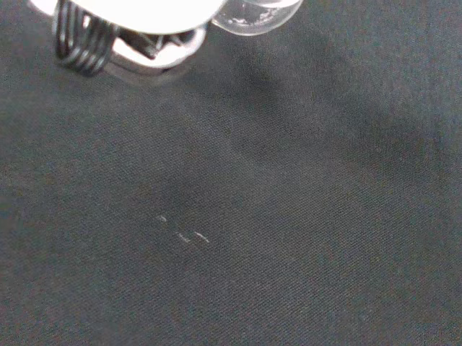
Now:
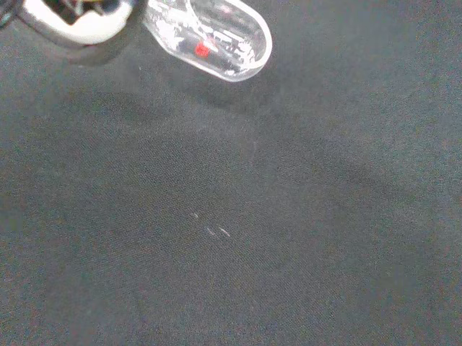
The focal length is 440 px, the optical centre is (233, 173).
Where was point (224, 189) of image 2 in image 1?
[194, 181]
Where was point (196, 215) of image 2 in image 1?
[164, 219]
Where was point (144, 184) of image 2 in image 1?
[92, 181]
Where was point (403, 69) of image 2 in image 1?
[387, 27]
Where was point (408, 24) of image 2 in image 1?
out of view
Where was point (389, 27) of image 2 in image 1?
out of view
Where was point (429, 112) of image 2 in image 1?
[417, 77]
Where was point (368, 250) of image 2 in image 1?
[364, 241]
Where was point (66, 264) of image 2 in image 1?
out of view
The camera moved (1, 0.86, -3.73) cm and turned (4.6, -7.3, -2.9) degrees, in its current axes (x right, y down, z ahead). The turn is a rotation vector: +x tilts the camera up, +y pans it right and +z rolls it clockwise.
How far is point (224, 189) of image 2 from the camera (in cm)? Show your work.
Match in image 1: (194, 181)
Lens distortion: small
Without the rotation = (194, 181) rotated by (-4.6, 7.3, 2.9) degrees = (249, 216)
Disparity in y = 216 − 189 = 27 px
Pixels from centre = 216 − 173 = 43 px
Depth = (focal length × move down − pixels from centre × move ahead) / disparity = (440 × 0.86 − 43 × (-3.73)) / 27 = (378.4 − (-160.39)) / 27 = 538.79 / 27 = 20.0 cm
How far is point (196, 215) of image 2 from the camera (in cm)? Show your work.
Match in image 1: (164, 219)
Lens distortion: small
Without the rotation = (164, 219) rotated by (-4.6, 7.3, 2.9) degrees = (217, 252)
Disparity in y = 252 − 215 = 37 px
Pixels from centre = 252 − 173 = 79 px
Depth = (focal length × move down − pixels from centre × move ahead) / disparity = (440 × 0.86 − 79 × (-3.73)) / 37 = (378.4 − (-294.67)) / 37 = 673.07 / 37 = 18.2 cm
